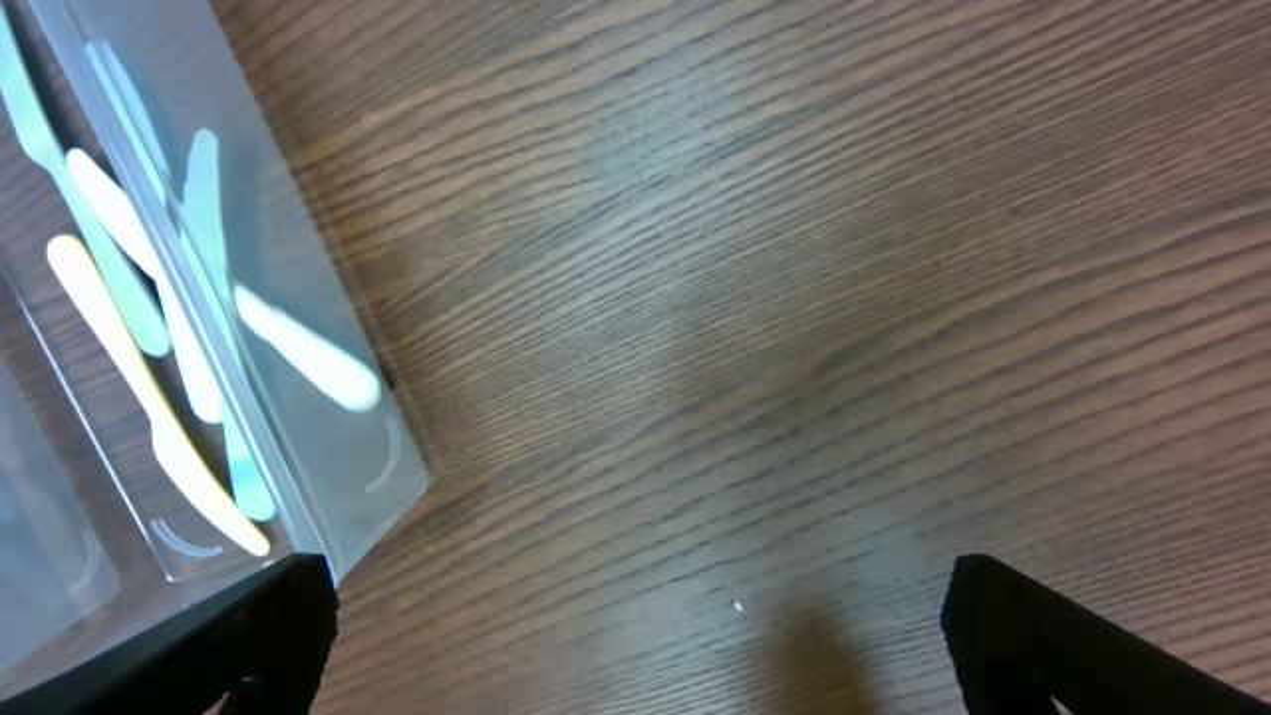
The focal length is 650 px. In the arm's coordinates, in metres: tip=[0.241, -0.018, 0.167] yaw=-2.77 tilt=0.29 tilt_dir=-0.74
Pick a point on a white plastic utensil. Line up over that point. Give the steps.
White plastic utensil: pixel (76, 275)
Going straight down, the gripper lands at: (688, 366)
Gap right in the picture ≈ -0.284 m
Gap up in the picture ≈ 0.036 m
Picture right, in the arm's axes = (cos(yaw), sin(yaw)) = (cos(-2.77), sin(-2.77)) = (-0.932, -0.363)
Picture up, in the arm's axes = (-sin(yaw), cos(yaw)) = (0.363, -0.932)
Move = gap right * picture right + gap up * picture up = -0.284 * (-0.932, -0.363) + 0.036 * (0.363, -0.932) = (0.278, 0.070) m
Goal = tip + move = (0.241, -0.018) + (0.278, 0.070) = (0.519, 0.052) m
Length of the move = sqrt(0.278^2 + 0.070^2) = 0.287 m
Lined up before moving (within 0.02 m)? 0.287 >= 0.02, so no
